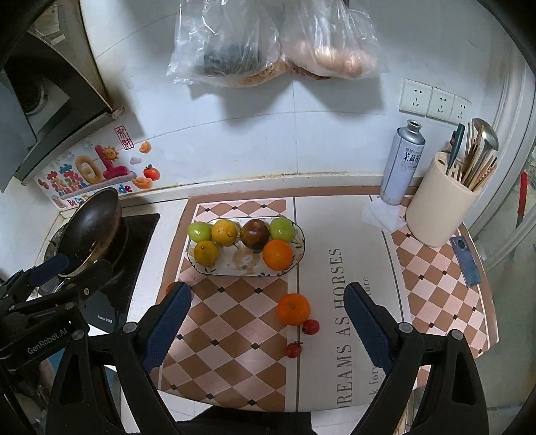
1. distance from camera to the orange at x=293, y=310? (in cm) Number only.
35.1
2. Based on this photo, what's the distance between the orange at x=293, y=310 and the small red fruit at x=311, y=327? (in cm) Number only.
5.1
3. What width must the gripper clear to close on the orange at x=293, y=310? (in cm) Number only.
6.2
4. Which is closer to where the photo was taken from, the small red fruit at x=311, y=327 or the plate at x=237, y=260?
small red fruit
